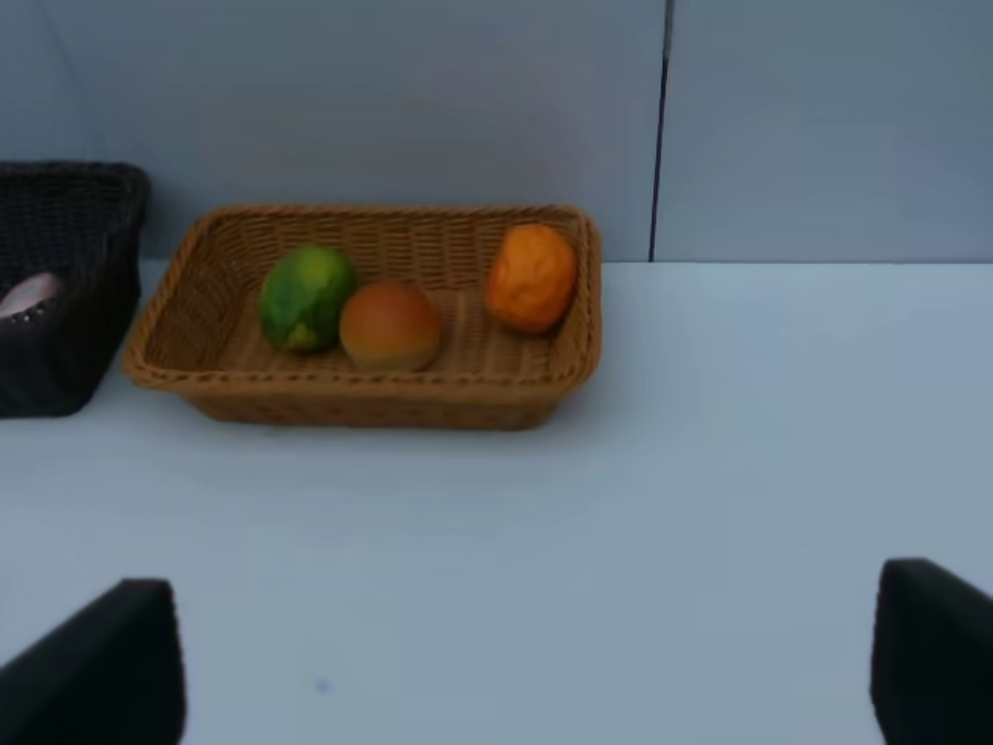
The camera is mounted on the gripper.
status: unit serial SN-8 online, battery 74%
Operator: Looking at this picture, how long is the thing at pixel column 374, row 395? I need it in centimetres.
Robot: 29.4 cm.
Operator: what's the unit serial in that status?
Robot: The unit serial is SN-8.
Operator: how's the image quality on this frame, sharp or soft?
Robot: It's a bit soft and dim, with a cool bluish cast.
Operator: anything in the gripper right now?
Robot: No, the gripper looks open and isn't holding anything.
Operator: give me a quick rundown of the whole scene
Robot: A brown wicker basket sits on a pale table against a grey panelled wall, holding a green fruit-like item, a round bun-like item and a bumpy orange item. A black basket with something pale pinkish inside is partly in view at the left edge. Dark gripper fingers show in the two lower corners, and the table between them is mostly clear.
